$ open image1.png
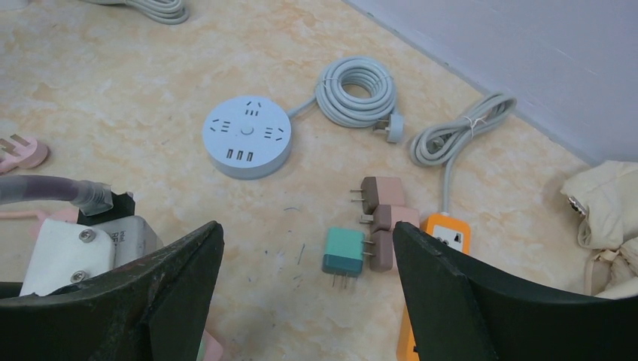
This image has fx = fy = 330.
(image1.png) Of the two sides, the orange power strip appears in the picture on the right.
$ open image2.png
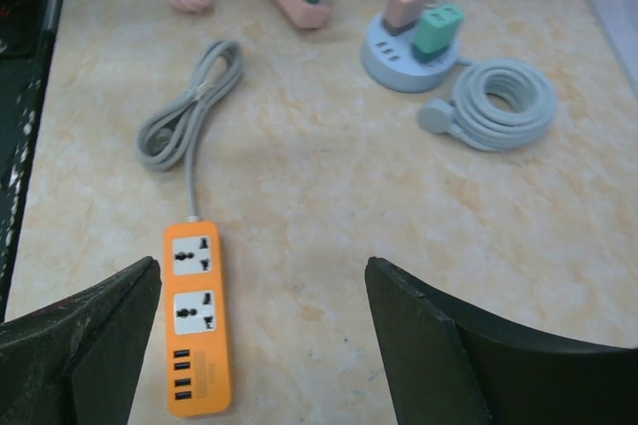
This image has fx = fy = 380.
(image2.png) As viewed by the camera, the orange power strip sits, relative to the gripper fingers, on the left.
